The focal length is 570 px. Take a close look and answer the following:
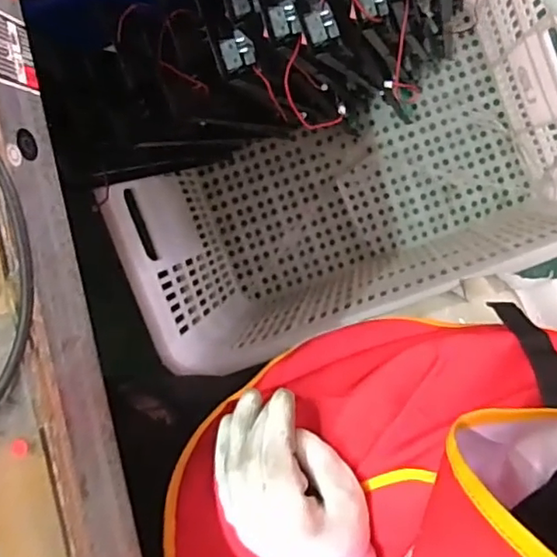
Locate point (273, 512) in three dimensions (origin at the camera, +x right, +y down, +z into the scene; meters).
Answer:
(0.000, 0.146, 0.393)

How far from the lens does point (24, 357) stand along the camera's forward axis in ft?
1.022

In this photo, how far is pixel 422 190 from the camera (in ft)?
3.312

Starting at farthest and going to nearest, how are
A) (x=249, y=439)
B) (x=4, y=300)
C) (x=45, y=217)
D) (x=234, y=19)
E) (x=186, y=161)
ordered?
(x=186, y=161) > (x=234, y=19) > (x=249, y=439) > (x=45, y=217) > (x=4, y=300)

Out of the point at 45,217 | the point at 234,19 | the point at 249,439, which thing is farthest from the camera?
the point at 234,19

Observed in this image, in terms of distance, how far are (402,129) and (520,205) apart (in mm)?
255

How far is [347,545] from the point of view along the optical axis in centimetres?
39.7

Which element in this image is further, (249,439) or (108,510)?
(249,439)

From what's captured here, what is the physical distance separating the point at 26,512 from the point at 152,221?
1.780 ft

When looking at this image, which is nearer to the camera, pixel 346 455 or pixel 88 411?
pixel 88 411

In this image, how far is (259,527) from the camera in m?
0.408

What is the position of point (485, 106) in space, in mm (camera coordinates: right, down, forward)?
(375, -312, 960)

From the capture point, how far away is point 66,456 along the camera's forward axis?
0.332 meters

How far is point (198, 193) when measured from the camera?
1059mm

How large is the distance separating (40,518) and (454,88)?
2.967ft

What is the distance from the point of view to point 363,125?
0.998m

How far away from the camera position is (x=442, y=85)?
96.8 cm

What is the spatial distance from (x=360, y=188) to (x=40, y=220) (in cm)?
75.6

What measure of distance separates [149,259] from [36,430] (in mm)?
471

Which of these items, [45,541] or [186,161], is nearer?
[45,541]

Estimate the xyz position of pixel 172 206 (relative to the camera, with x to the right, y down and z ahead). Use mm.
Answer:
(-160, -118, 903)

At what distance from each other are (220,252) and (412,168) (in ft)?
1.258

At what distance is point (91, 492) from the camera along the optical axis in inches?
13.79
